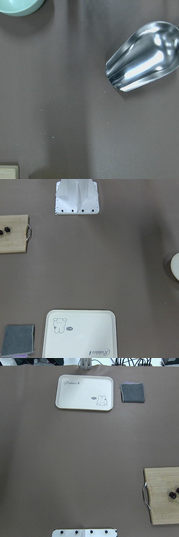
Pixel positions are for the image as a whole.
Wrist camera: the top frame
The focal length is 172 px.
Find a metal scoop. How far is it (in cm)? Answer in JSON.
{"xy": [146, 56], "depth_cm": 32.4}
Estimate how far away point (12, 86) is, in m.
0.38
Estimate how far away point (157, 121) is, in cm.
34.4
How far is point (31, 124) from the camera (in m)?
0.37
